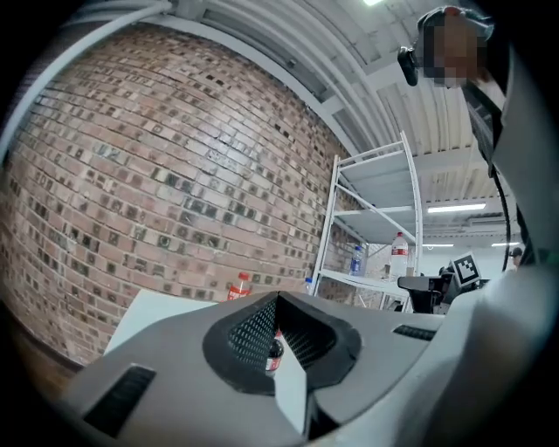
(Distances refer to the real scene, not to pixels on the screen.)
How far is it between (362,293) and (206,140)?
227.2 cm

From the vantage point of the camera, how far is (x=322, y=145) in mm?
1064

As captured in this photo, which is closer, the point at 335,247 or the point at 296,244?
the point at 296,244

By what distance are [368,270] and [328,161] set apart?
1.50m

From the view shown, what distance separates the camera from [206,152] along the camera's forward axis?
53.3 cm

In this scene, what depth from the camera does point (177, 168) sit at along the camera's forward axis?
0.46 meters

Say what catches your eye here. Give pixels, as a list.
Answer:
- cola bottle (274,354)

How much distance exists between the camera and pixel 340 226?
1.12 meters

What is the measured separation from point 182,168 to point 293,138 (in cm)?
73.8

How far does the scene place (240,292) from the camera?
358mm

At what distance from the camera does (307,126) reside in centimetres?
96.2

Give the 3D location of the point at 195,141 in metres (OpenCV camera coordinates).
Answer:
(-0.394, -0.374, 0.499)

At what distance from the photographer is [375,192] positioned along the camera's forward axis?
117.8 centimetres

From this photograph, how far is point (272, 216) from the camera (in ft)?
2.41

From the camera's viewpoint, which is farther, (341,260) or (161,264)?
(341,260)

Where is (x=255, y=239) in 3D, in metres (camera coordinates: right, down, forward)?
(-0.125, 0.092, 0.669)

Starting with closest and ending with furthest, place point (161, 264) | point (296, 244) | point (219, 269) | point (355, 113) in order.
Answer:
1. point (161, 264)
2. point (219, 269)
3. point (296, 244)
4. point (355, 113)

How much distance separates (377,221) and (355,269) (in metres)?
0.38
